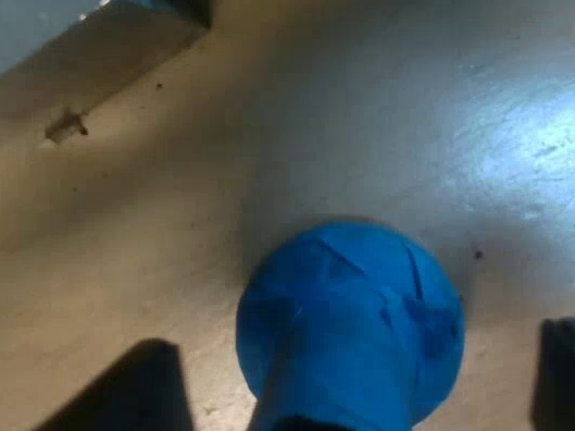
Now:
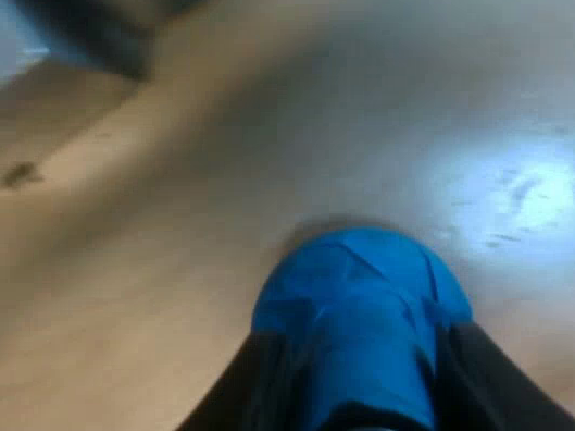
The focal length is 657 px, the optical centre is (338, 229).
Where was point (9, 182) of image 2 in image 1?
[50, 135]
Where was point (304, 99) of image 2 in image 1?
[381, 55]
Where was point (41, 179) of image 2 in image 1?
[84, 133]
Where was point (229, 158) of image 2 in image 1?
[294, 118]
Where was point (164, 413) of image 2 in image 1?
[212, 387]
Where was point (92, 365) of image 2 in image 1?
[137, 334]
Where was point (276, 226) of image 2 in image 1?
[342, 195]
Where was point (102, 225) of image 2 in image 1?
[152, 186]
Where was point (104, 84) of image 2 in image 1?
[167, 30]
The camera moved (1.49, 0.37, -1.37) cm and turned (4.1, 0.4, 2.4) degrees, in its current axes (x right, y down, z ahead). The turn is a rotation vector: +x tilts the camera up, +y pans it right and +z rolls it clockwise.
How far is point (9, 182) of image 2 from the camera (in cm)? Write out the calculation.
Match in image 1: (50, 135)
Lens distortion: small
Without the rotation = (50, 135) rotated by (-4.1, -0.4, -2.4) degrees = (44, 194)
Parallax in x = 44 − 9 = 35 px
Pixels from centre = 44 − 338 = -294 px
Depth = (focal length × move right − pixels from centre × move ahead) ÷ parallax = (657 × 1.49 − (-294) × (-1.37)) ÷ 35 = (978.93 − 402.78) ÷ 35 = 576.15 ÷ 35 = 16.5 cm
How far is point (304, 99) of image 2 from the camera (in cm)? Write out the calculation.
Match in image 1: (381, 55)
Lens distortion: small
Without the rotation = (381, 55) rotated by (-4.1, -0.4, -2.4) degrees = (370, 103)
Parallax in x = 370 − 304 = 66 px
Pixels from centre = 370 − 338 = 32 px
Depth = (focal length × move right − pixels from centre × move ahead) ÷ parallax = (657 × 1.49 − 32 × (-1.37)) ÷ 66 = (978.93 − (-43.84)) ÷ 66 = 1022.77 ÷ 66 = 15.5 cm
